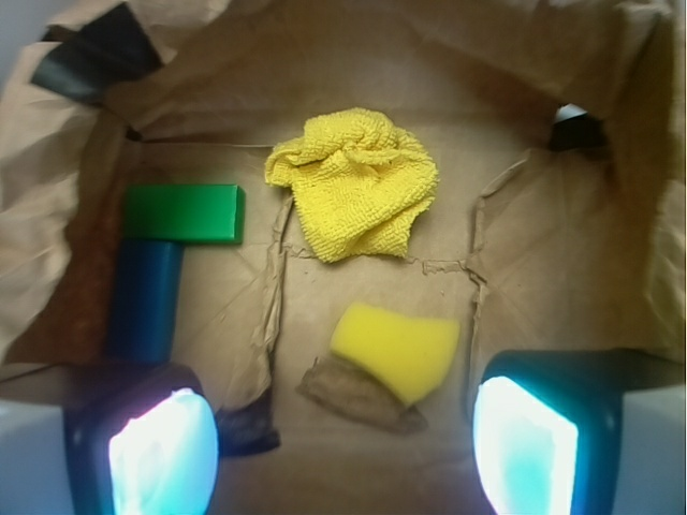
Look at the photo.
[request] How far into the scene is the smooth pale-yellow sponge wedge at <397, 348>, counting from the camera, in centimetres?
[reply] 15.9 centimetres
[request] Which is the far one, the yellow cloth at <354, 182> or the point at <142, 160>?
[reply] The point at <142, 160>
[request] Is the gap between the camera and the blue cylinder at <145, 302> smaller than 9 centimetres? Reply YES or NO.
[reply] NO
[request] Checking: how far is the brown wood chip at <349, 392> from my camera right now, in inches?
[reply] 6.7 inches
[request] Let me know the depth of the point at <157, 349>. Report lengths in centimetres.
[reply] 17.7 centimetres
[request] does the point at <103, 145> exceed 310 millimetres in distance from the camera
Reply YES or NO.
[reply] NO
